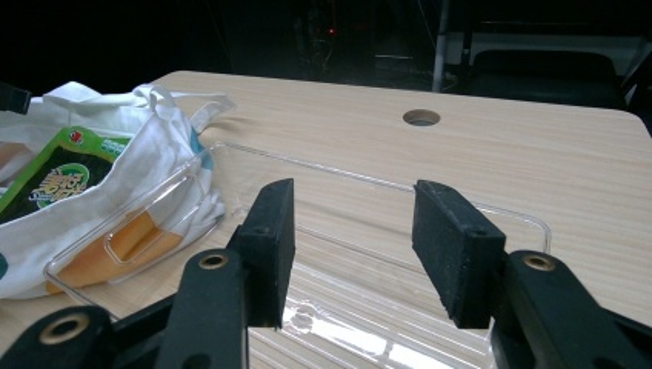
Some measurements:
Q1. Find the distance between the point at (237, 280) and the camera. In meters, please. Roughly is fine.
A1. 0.06

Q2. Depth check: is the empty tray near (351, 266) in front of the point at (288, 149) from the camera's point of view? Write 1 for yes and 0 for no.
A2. 1

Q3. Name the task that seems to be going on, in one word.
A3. Unpacking

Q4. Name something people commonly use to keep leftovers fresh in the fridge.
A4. A lidded container

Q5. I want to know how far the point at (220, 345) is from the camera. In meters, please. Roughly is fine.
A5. 0.05

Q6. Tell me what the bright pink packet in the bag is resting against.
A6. The packet is green, not pink.

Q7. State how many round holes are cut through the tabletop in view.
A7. There is one round hole in the tabletop.

